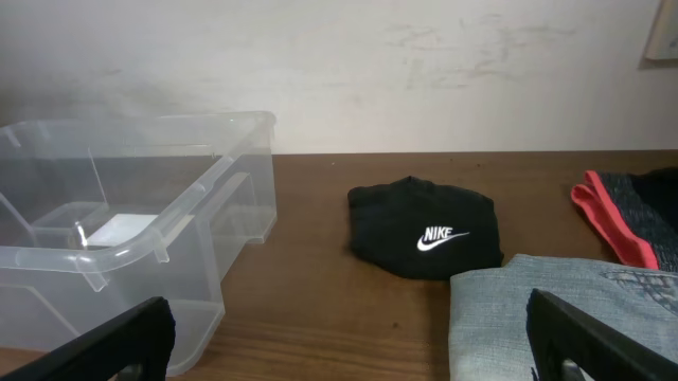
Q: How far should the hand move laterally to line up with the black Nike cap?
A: right: 9.0 centimetres
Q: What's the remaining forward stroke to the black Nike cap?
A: roughly 23.6 centimetres
